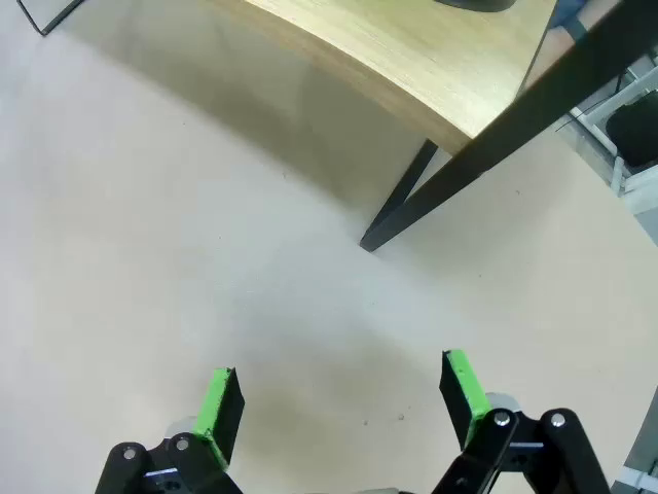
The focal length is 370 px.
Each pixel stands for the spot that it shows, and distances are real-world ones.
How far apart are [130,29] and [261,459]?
0.38m

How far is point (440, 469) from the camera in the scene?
24.4 centimetres

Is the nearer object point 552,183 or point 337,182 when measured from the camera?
point 337,182

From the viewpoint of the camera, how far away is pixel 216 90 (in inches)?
10.55

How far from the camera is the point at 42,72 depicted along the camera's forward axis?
0.822 feet

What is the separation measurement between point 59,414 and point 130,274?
130 mm

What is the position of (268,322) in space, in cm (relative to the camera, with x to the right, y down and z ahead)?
(-4.1, 4.6, 24.7)

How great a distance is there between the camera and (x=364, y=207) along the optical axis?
26.7cm

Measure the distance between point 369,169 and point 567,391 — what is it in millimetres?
260

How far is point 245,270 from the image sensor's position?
0.820 feet

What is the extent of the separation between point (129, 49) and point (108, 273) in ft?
0.66

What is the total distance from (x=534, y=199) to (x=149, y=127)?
1.073 feet

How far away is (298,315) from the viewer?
250 mm

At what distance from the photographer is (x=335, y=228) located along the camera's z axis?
0.861 feet

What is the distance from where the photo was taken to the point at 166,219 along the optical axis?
248mm

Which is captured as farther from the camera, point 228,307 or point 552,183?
point 552,183

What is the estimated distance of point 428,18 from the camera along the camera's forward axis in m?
0.11

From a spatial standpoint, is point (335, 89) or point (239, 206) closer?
point (239, 206)

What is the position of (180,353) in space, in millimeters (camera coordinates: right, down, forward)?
(-103, 68, 235)

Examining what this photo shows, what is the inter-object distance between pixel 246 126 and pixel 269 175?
0.149ft

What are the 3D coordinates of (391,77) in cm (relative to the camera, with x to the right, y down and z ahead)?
(1.9, -5.5, 10.5)
